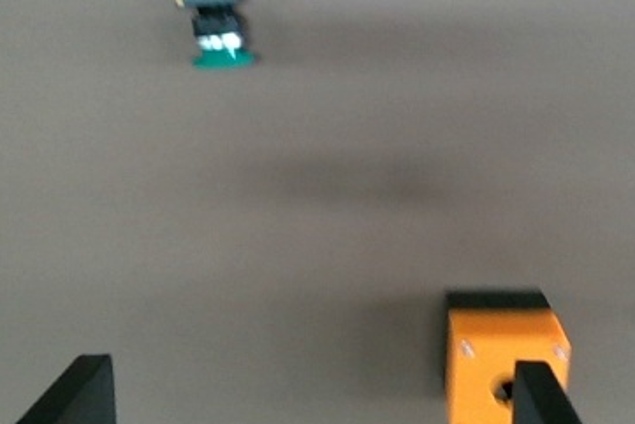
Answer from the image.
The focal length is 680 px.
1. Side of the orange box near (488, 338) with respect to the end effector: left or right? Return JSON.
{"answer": "right"}
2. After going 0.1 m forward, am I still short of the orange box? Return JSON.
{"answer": true}
